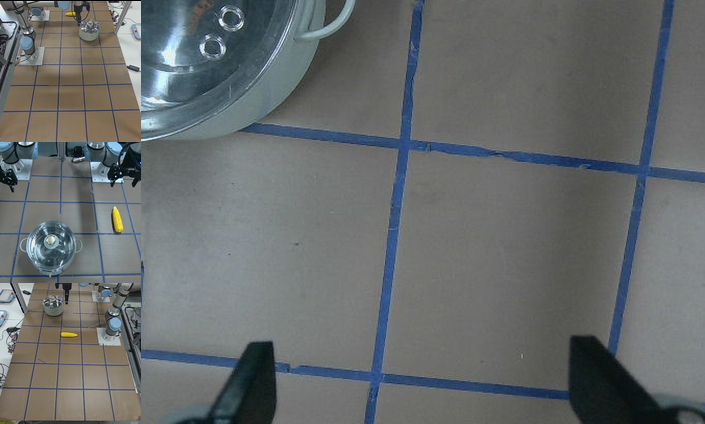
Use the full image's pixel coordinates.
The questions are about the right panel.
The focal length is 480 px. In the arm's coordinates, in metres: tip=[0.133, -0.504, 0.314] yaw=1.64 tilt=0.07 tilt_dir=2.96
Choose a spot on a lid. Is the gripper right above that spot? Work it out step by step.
Lid: at (161, 17)
Going straight down, the gripper lands at: (391, 219)
Error right in the picture ≈ -0.164 m
Error up in the picture ≈ 0.166 m
Picture right, in the arm's axes = (cos(yaw), sin(yaw)) = (cos(1.64), sin(1.64)) = (-0.069, 0.998)
Picture up, in the arm's axes = (-sin(yaw), cos(yaw)) = (-0.998, -0.069)
Move = error right × picture right + error up × picture up = -0.164 × (-0.069, 0.998) + 0.166 × (-0.998, -0.069) = (-0.154, -0.175) m
Goal = tip + move = (0.133, -0.504) + (-0.154, -0.175) = (-0.021, -0.679) m
Distance to move = √((-0.154)² + (-0.175)²) = 0.233 m
Lined up (within 0.02 m)? 0.233 ≥ 0.02, so no
